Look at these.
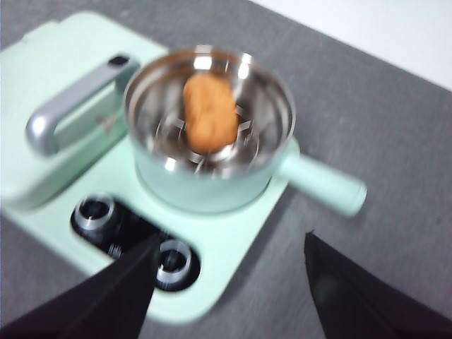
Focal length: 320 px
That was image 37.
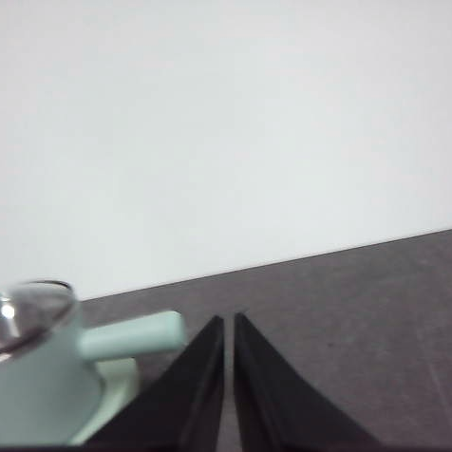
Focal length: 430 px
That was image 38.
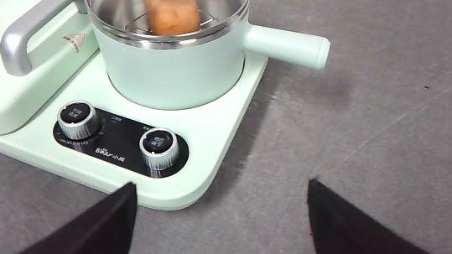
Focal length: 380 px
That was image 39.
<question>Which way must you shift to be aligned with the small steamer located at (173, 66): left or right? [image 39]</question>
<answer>left</answer>
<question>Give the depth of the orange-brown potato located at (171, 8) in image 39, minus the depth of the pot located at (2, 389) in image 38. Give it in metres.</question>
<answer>0.073</answer>
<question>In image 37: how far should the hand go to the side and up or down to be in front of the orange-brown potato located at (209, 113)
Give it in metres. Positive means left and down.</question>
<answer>0.021, -0.014</answer>
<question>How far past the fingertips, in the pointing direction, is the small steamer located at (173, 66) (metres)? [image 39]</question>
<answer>0.222</answer>
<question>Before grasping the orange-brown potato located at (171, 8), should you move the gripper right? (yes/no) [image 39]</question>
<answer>No</answer>
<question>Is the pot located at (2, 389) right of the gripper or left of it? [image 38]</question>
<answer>left</answer>
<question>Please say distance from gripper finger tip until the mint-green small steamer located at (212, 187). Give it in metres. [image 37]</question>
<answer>0.149</answer>
